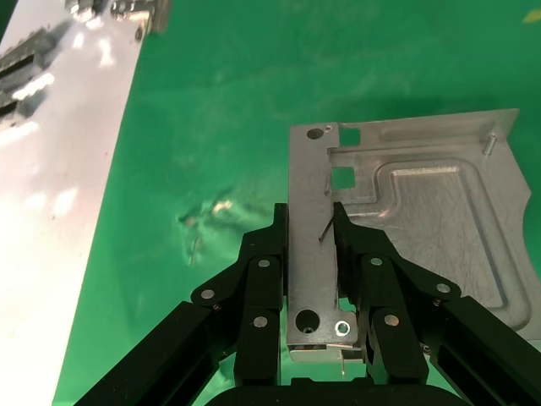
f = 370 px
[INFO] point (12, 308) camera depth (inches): 18
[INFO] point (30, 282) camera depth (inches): 18
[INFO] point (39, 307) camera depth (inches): 17
